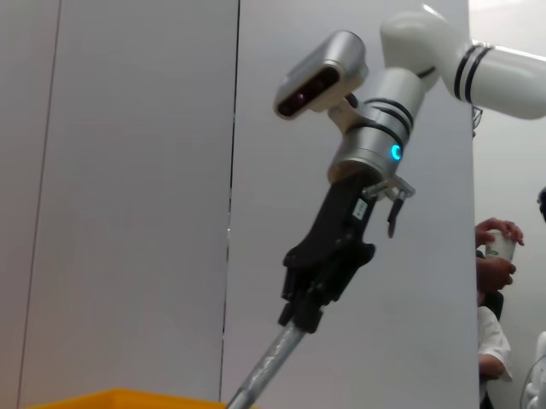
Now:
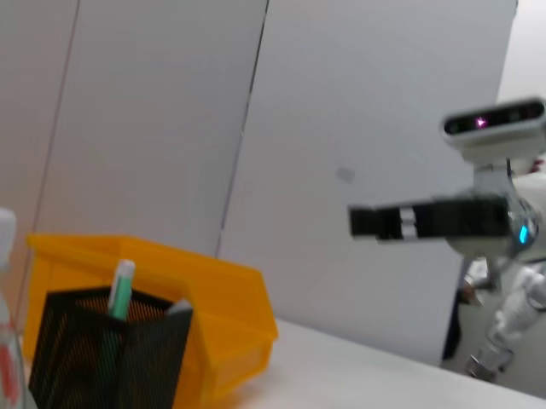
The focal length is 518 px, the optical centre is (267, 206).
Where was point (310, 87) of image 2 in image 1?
[288, 193]
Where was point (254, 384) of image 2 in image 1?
out of view
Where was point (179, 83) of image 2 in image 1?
[157, 214]
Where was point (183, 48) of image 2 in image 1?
[158, 179]
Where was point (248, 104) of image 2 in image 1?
[230, 219]
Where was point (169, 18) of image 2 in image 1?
[139, 154]
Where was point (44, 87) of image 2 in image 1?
[16, 247]
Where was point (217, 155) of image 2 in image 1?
[205, 276]
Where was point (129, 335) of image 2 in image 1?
out of view
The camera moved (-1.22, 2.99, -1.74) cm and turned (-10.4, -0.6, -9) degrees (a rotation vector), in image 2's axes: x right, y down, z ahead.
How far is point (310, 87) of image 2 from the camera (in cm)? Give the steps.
In image 1: (288, 193)
Lens distortion: small
Corrected for the turn = (288, 193) rotated by (10.4, 0.6, 9) degrees = (303, 102)
Disparity in y = 102 - 87 = 15 px
Pixels from centre = 102 - 206 = -104 px
Depth = (focal length × move down - pixels from centre × move ahead) / disparity = (518 × 2.99 - (-104) × (-1.74)) / 15 = (1548.82 - 180.96) / 15 = 1367.86 / 15 = 91.2 cm
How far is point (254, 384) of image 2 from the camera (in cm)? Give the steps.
In image 1: out of view, so can't triangulate
Depth ≈ 55.6 cm
